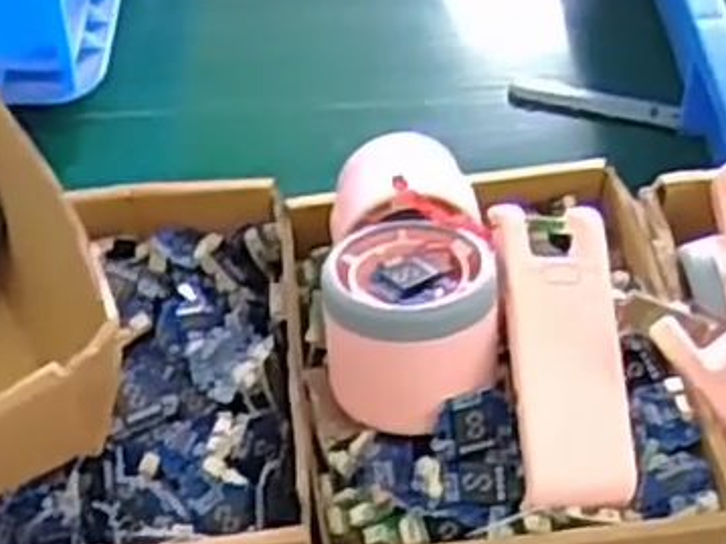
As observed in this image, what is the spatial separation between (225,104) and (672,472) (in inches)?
22.69

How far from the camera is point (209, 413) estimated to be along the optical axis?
47.5 cm

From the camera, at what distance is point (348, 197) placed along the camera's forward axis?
475 millimetres

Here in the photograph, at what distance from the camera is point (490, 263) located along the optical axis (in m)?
0.427

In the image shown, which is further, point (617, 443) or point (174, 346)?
point (174, 346)

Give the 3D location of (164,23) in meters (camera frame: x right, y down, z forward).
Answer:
(-0.138, -0.173, 0.904)

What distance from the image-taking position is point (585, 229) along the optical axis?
0.445m

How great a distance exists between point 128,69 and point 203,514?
52.0cm

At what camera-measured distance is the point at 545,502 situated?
1.353 ft

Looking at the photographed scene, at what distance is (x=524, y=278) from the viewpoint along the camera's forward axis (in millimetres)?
427

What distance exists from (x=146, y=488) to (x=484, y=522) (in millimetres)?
120

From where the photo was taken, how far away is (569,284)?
43.1cm

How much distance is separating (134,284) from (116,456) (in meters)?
0.071

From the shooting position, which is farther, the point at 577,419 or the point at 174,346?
the point at 174,346

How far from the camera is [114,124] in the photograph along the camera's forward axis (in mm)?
917

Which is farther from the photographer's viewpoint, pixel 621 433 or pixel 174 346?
pixel 174 346

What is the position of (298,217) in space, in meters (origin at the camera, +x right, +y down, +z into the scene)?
(-0.025, -0.021, 0.507)

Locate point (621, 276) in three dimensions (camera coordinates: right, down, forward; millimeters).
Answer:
(101, 2, 498)

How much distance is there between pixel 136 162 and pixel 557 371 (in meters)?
0.565

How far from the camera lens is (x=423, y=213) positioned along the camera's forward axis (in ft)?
1.473

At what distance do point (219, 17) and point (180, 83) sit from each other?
5.4cm
